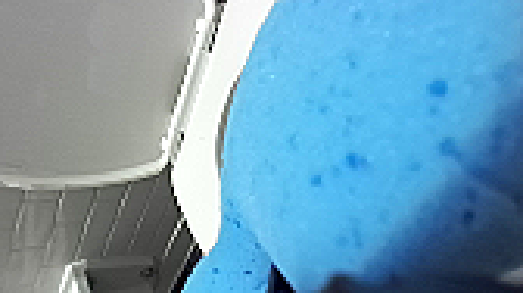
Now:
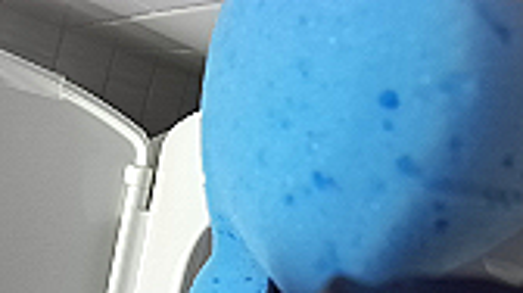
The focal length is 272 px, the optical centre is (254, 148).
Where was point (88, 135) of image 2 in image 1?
out of view
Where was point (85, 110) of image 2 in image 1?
out of view
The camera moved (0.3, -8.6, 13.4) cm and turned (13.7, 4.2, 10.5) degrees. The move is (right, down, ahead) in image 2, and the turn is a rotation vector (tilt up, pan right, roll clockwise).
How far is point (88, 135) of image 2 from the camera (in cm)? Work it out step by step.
Match in image 1: out of view, so can't triangulate
Estimated depth ≈ 26.6 cm
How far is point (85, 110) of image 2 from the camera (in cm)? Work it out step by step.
Match in image 1: out of view, so can't triangulate
Estimated depth ≈ 25.7 cm
